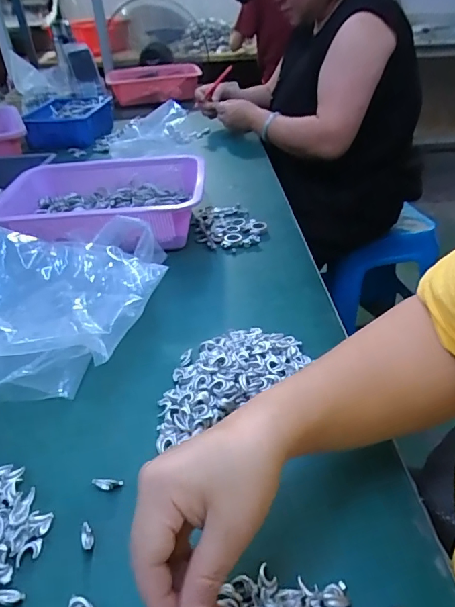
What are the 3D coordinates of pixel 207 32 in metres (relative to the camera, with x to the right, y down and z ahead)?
(-0.081, -1.102, 1.856)

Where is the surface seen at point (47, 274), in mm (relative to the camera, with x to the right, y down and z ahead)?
(-214, -35, 543)

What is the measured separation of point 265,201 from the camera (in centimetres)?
78.1

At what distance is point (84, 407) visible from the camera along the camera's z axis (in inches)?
16.88

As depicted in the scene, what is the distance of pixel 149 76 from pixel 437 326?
1.281m

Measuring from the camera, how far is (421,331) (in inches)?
12.70

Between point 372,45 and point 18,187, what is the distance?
693 mm

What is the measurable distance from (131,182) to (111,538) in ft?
1.908

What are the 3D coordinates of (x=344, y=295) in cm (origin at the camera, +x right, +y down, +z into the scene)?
(32.6, -2.2, 127.1)

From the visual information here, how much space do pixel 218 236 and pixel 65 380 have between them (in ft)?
1.083

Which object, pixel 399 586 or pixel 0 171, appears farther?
pixel 0 171

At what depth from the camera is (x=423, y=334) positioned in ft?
1.054

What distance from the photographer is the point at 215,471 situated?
244 millimetres

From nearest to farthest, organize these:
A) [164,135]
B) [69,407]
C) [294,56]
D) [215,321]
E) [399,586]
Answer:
[399,586], [69,407], [215,321], [164,135], [294,56]

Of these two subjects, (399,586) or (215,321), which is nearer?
(399,586)

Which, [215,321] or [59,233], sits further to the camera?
[59,233]

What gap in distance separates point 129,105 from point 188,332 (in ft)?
3.573

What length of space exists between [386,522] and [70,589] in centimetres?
22.0

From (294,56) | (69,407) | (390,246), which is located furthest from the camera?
(390,246)

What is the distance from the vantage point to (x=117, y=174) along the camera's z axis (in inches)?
30.39

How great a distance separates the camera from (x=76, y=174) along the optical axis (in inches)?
30.55

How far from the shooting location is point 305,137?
0.944 meters

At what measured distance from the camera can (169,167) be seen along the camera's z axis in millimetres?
768
